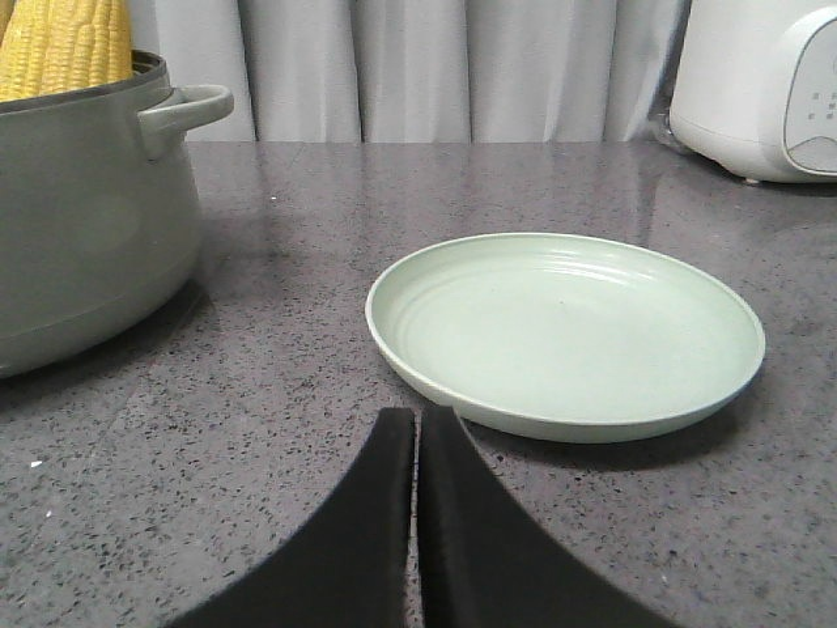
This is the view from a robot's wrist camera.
Q1. From the jaws, how far left or right is the corn at x=62, y=45, in centimetres?
A1. left: 19.3

Q2. Up or down, in the image from the gripper's camera, to point the fingers at the corn at x=62, y=45?
A2. up

Q3. Compute the depth of the corn at x=62, y=45 in camera coordinates. I need it in centimetres. Just the number.
A3. 36.0

Q4. How much space is there between your fingertips and the white plate at x=573, y=339, in centimetres? Just the number.
A4. 24.4

